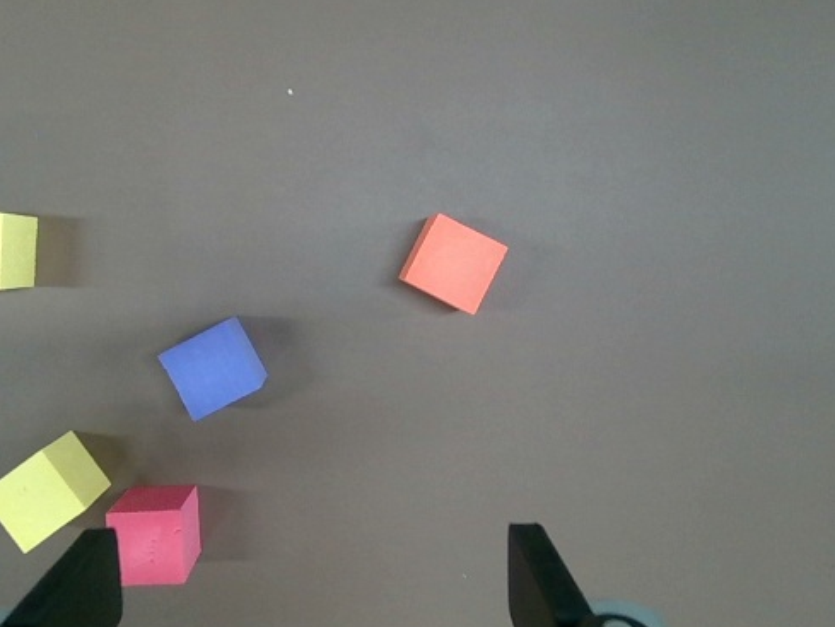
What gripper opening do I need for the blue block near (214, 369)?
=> About 6.8cm.
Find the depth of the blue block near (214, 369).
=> Roughly 51.9cm from the viewpoint.
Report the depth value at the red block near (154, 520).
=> I'd say 52.7cm.
